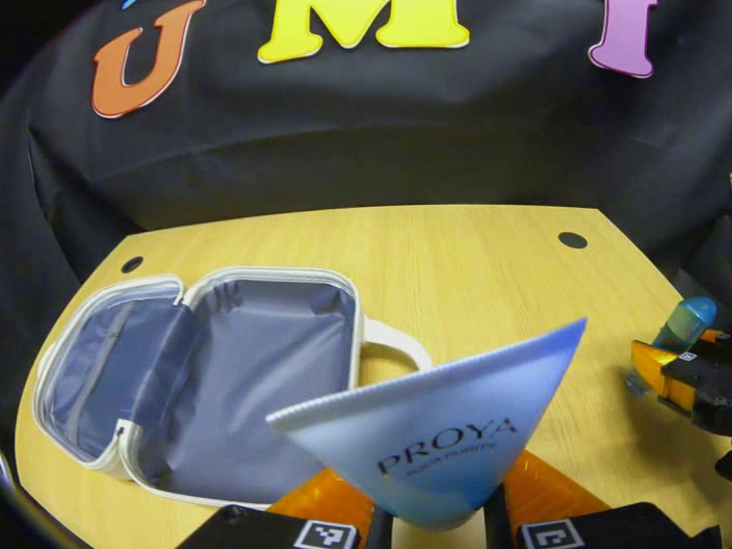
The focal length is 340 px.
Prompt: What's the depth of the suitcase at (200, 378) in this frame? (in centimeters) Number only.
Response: 30.9

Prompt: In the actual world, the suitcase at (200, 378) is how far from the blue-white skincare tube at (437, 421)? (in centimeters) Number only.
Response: 33.0

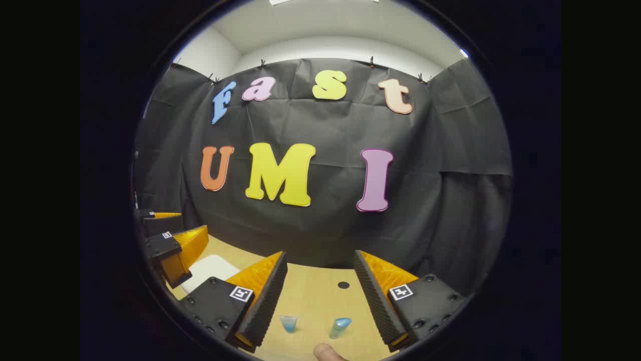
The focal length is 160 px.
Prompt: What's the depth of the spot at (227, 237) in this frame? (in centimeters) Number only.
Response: 85.0

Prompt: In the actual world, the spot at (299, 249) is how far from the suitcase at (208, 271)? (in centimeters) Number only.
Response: 49.0

